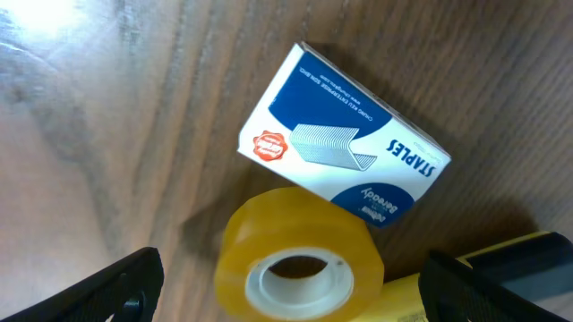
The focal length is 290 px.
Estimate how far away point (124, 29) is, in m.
0.072
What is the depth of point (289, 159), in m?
0.076
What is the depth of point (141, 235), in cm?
10.5
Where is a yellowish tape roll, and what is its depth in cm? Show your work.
Position in the image: (287, 224)
Edges: (221, 254), (378, 254)
Apparent span = 378 - 221 = 157 px
True span ~ 4.8 cm
Depth = focal length * true span / apparent span = 290 * 4.8 / 157 = 8.9 cm
